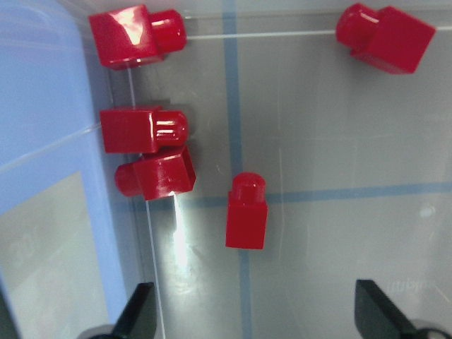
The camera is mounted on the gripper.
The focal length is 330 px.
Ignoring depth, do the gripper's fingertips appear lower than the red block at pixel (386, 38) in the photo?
Yes.
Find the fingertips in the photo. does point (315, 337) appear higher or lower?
Lower.
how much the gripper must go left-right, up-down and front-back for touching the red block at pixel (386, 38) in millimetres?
Right: 91 mm / up: 137 mm / forward: 65 mm.
